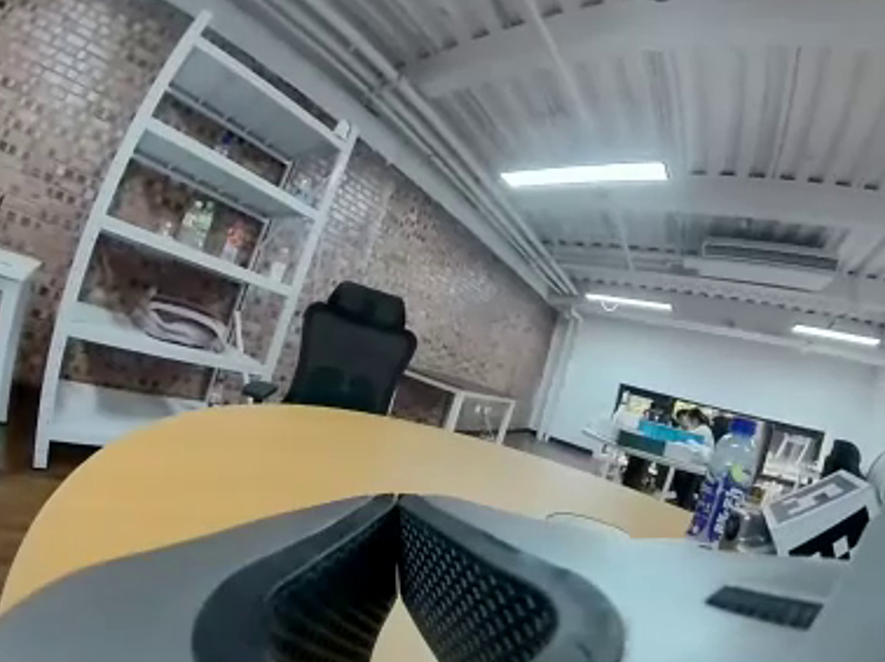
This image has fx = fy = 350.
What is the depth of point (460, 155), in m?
2.695
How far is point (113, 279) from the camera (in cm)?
154.8
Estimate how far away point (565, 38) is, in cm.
149.9
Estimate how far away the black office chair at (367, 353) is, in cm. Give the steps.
Physical size ≈ 45.0 cm
Opposite edges: (303, 338), (408, 363)
Size in the image = √((408 − 303)² + (363 − 338)²) = 108 px
Depth = focal length × physical size / size in the image = 350 × 45.0 / 108 = 145.8 cm
